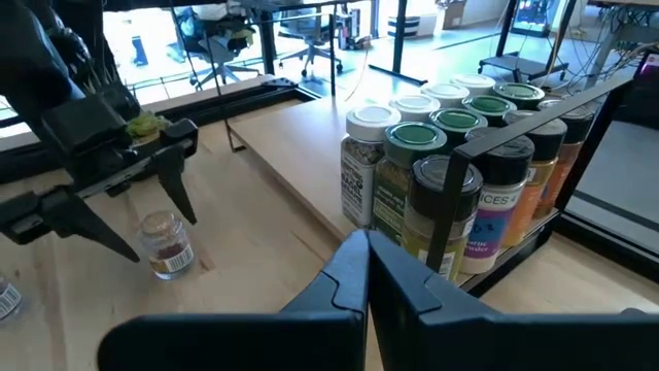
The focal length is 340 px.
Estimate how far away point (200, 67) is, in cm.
302.4
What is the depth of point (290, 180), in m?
0.390
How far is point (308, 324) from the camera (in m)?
0.035
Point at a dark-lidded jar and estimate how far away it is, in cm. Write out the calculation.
Location: (424, 210)
Opposite edges: (405, 208), (473, 223)
Apparent size = sqrt((473 - 405)^2 + (223 - 208)^2) = 70 px
Real size ≈ 4.3 cm
Distance from the camera = focal length * real size / apparent size = 340 * 4.3 / 70 = 20.9 cm
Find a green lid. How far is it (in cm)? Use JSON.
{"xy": [415, 140], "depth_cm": 23.6}
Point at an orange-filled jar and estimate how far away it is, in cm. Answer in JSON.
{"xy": [548, 135], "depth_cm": 23.4}
